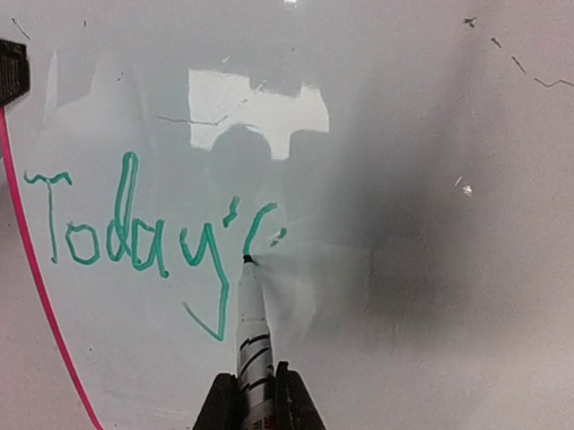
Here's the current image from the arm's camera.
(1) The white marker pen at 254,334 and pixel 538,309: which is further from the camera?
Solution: Pixel 538,309.
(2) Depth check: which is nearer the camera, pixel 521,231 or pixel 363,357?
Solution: Pixel 521,231.
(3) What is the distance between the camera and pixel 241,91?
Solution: 121 mm.
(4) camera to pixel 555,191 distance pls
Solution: 119 mm.
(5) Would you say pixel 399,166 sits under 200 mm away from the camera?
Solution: Yep.
